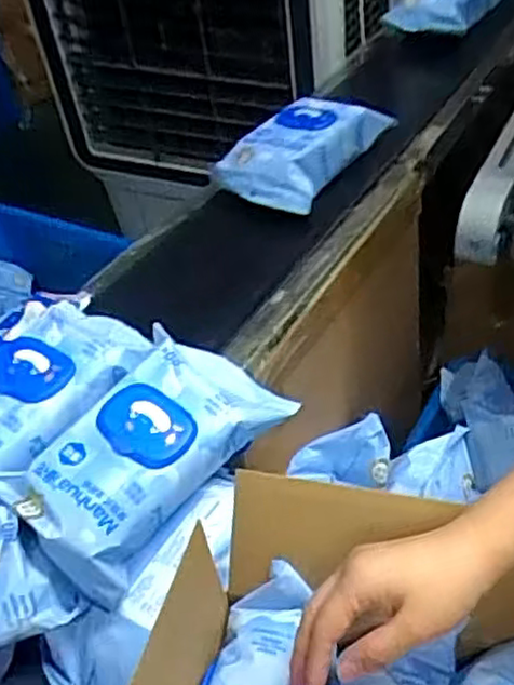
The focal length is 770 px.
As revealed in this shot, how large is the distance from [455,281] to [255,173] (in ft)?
1.641

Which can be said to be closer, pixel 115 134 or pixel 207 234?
pixel 207 234

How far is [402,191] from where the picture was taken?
104.3 centimetres

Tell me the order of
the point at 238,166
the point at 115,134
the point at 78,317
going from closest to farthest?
the point at 78,317
the point at 238,166
the point at 115,134

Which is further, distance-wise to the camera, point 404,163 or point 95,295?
point 404,163

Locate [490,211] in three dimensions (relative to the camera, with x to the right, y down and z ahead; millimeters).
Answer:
(247, -138, 812)

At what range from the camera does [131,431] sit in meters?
0.641

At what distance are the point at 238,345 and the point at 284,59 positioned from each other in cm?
96.1

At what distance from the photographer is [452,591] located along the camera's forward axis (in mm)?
432

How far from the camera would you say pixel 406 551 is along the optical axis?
1.461 feet

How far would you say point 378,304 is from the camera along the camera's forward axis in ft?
3.539

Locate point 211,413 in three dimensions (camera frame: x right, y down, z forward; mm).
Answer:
(-39, 61, 668)

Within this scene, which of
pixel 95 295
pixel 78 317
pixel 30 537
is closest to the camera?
pixel 30 537

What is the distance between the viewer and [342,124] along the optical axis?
3.372ft

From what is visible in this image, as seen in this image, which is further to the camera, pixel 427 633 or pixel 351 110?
pixel 351 110

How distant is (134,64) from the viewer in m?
1.615

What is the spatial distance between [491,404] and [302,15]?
87.9 cm

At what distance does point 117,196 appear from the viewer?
198.9 cm

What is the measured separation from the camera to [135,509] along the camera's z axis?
2.022 ft

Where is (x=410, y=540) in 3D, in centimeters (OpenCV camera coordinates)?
(9.3, 12.0, 45.5)

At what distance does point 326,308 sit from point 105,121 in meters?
1.008

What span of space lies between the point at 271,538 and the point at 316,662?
0.127m

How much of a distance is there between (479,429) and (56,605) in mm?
631
